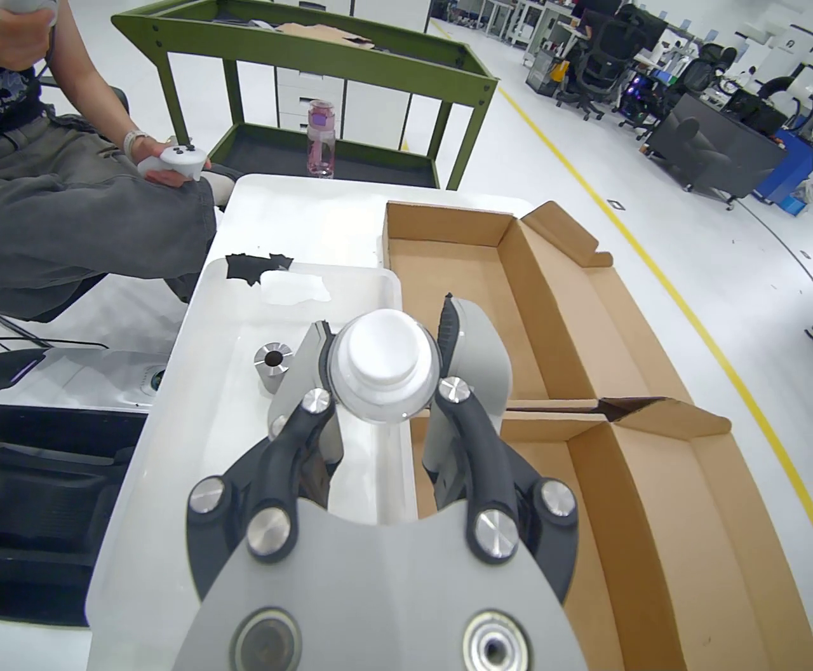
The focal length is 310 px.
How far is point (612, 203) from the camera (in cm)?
214.3
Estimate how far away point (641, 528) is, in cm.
25.2
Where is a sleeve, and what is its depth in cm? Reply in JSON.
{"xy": [274, 370], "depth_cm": 30.0}
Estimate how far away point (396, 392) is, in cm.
9.9
